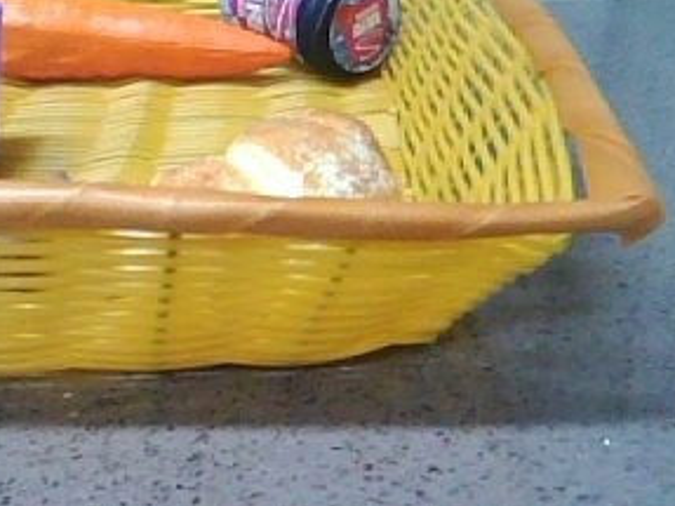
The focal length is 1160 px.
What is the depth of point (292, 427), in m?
0.291
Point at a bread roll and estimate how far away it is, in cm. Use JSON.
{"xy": [304, 158], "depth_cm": 30.4}
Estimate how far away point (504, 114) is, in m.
0.356
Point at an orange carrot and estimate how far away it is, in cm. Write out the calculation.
Location: (132, 36)
Edge pixels: (138, 3), (138, 78)
Apparent size = 78 - 3 = 75 px
Actual size ~ 3.3 cm
Distance = focal length * actual size / apparent size = 1160 * 3.3 / 75 = 51.0 cm
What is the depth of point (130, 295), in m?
0.277
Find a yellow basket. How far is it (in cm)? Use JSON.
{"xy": [38, 278], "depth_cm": 27.1}
